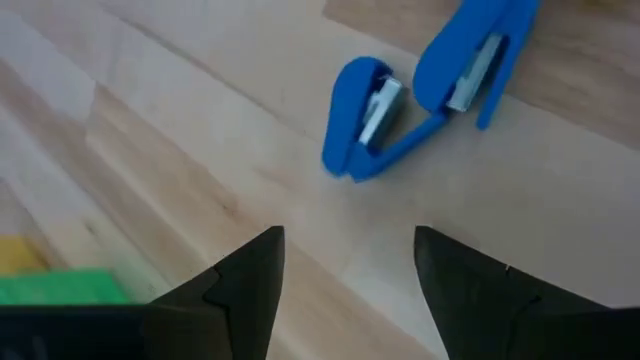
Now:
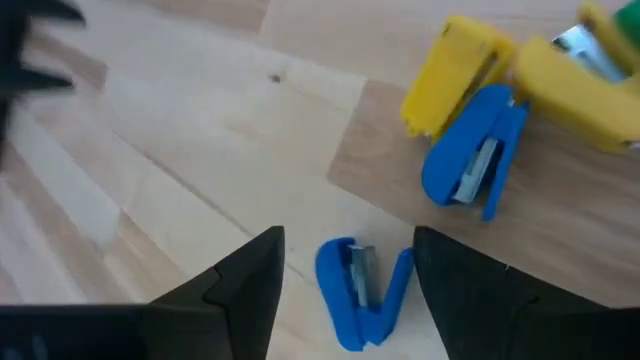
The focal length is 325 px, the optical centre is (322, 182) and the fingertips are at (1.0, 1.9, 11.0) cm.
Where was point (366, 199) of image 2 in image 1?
[370, 34]
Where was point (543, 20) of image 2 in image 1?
out of view
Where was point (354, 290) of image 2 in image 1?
[363, 122]
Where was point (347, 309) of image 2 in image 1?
[346, 136]
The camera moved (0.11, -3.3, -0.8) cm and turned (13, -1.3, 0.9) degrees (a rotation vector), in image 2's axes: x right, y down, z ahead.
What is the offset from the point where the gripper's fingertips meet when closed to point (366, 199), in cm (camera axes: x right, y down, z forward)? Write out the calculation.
Match in image 1: (370, 34)
Lens distortion: small
With the camera's turn undone = (370, 34) rotated by (-13, 1.3, -0.9) degrees = (372, 115)
Shift in y = 115 − 199 = -84 px
Pixels from centre = 115 − 182 = -67 px
Depth = (focal length × move down − pixels from centre × move ahead) ÷ shift = (325 × (-3.3) − (-67) × (-0.8)) ÷ (-84) = (-1072.5 − 53.6) ÷ (-84) = -1126.1 ÷ (-84) = 13.4 cm
Right of the camera = (x − centre x) × depth ÷ focal length = (366 − 322) × 13.4 ÷ 325 = 1.8 cm
Down from the camera = (y − centre y) × depth ÷ focal length = (199 − 182) × 13.4 ÷ 325 = 0.7 cm
From the fingertips = (right, down, depth) − fingertips = (1.8, 0.7, 13.4) − (1.0, 1.9, 11.0) = (0.8, -1.2, 2.4) cm
Between the fingers? no
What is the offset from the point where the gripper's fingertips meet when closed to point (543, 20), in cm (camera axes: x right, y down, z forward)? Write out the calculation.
Match in image 1: out of view, so can't triangulate
Depth by eye ≈ 10.4 cm
Right of the camera ≈ 7.2 cm
Down from the camera ≈ -5.3 cm
From the fingertips = (right, down, depth) − fingertips = (7.2, -5.3, 10.4) − (1.0, 1.9, 11.0) = (6.2, -7.2, -0.6) cm
Between the fingers? no
